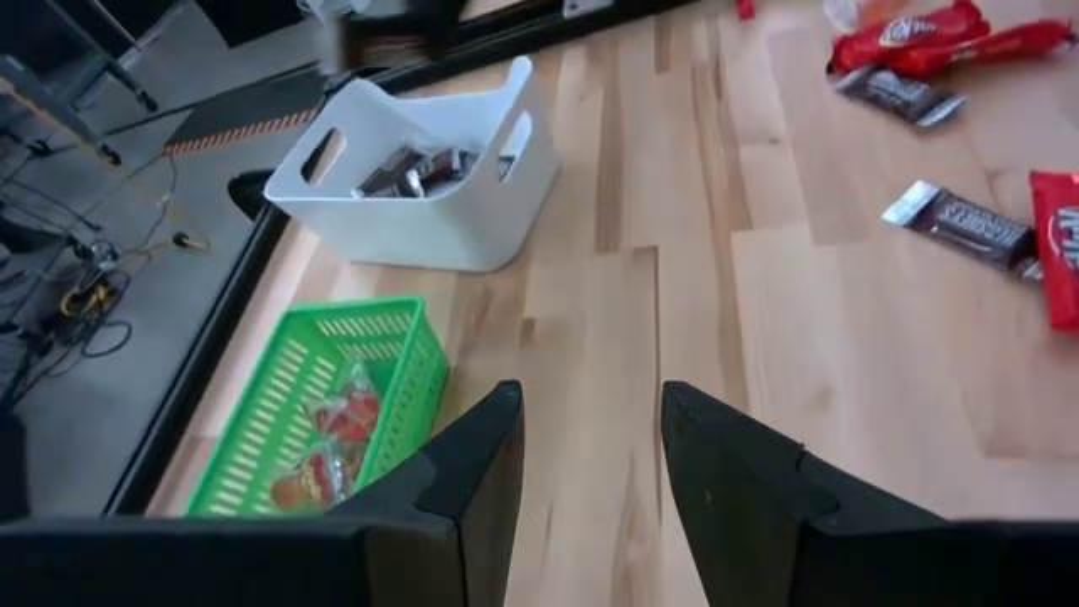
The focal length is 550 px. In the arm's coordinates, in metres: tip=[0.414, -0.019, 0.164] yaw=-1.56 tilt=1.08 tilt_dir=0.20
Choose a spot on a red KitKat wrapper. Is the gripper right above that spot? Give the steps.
Red KitKat wrapper: at (953, 24)
Where the gripper would land: (704, 593)
Gap right in the picture ≈ 0.212 m
Gap up in the picture ≈ 0.292 m
Picture right, in the arm's axes = (cos(yaw), sin(yaw)) = (cos(-1.56), sin(-1.56)) = (0.011, -1.000)
Picture up, in the arm's axes = (-sin(yaw), cos(yaw)) = (1.000, 0.011)
Move = gap right × picture right + gap up × picture up = 0.212 × (0.011, -1.000) + 0.292 × (1.000, 0.011) = (0.294, -0.209) m
New position = tip + move = (0.414, -0.019) + (0.294, -0.209) = (0.708, -0.228) m
Length of the move = √(0.294² + (-0.209)²) = 0.361 m
Lined up (within 0.02 m)? 0.361 ≥ 0.02, so no
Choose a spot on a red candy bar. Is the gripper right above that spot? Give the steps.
Red candy bar: at (1042, 36)
Where the gripper would land: (704, 593)
Gap right in the picture ≈ 0.242 m
Gap up in the picture ≈ 0.258 m
Picture right, in the arm's axes = (cos(yaw), sin(yaw)) = (cos(-1.56), sin(-1.56)) = (0.011, -1.000)
Picture up, in the arm's axes = (-sin(yaw), cos(yaw)) = (1.000, 0.011)
Move = gap right × picture right + gap up × picture up = 0.242 × (0.011, -1.000) + 0.258 × (1.000, 0.011) = (0.261, -0.239) m
New position = tip + move = (0.414, -0.019) + (0.261, -0.239) = (0.675, -0.258) m
Length of the move = √(0.261² + (-0.239)²) = 0.354 m
Lined up (within 0.02 m)? 0.354 ≥ 0.02, so no
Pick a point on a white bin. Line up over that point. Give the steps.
White bin: at (456, 230)
Where the gripper would land: (704, 593)
Gap right in the picture ≈ -0.108 m
Gap up in the picture ≈ 0.205 m
Picture right, in the arm's axes = (cos(yaw), sin(yaw)) = (cos(-1.56), sin(-1.56)) = (0.011, -1.000)
Picture up, in the arm's axes = (-sin(yaw), cos(yaw)) = (1.000, 0.011)
Move = gap right × picture right + gap up × picture up = -0.108 × (0.011, -1.000) + 0.205 × (1.000, 0.011) = (0.204, 0.110) m
New position = tip + move = (0.414, -0.019) + (0.204, 0.110) = (0.618, 0.091) m
Length of the move = √(0.204² + 0.110²) = 0.232 m
Lined up before the move (within 0.02 m)? 0.232 ≥ 0.02, so no
